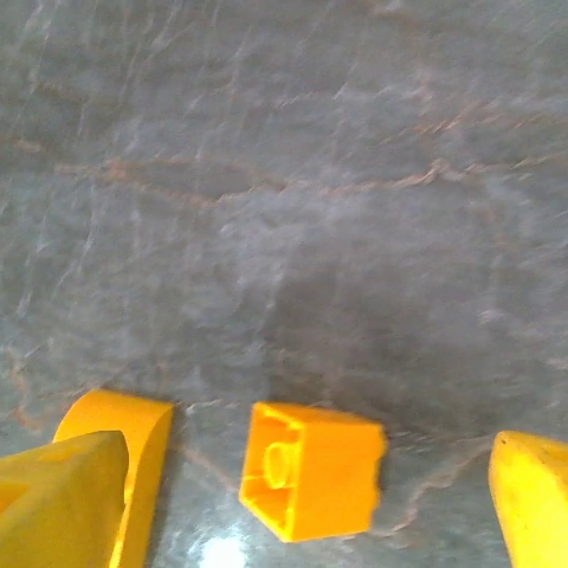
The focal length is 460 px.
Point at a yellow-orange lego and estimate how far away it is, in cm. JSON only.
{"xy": [312, 458], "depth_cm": 12.7}
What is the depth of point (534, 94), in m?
0.160
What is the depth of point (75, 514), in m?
0.073
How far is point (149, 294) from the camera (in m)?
0.173
